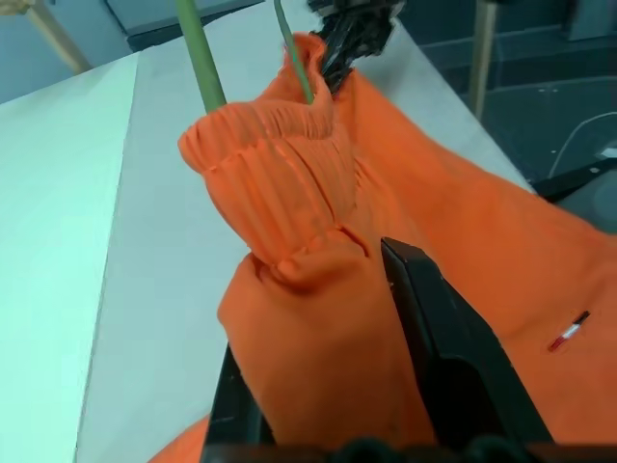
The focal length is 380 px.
Q: Can you measure the spot at (303, 154) to the spot at (308, 285) (metres)?
A: 0.025
Q: The spot at (303, 154) and the spot at (108, 441): which of them is farther from the lens?
A: spot at (108, 441)
Q: Give me the range from the camera to the spot at (317, 270). (in metres)
A: 0.064
